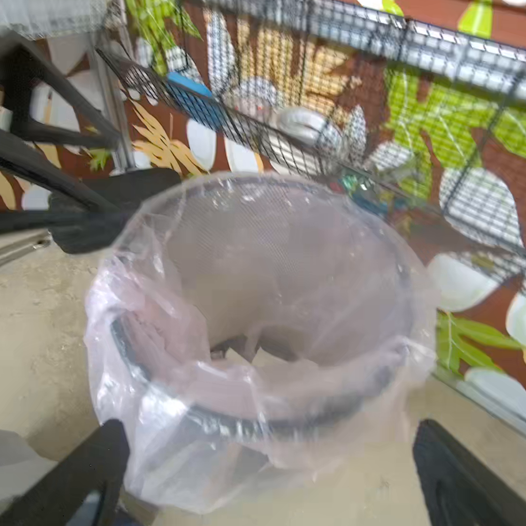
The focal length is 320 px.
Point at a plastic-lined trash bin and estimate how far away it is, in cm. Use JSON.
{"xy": [261, 301], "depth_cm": 43.1}
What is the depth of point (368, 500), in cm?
38.5
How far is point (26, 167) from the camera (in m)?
0.151
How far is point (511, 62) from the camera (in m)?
0.276
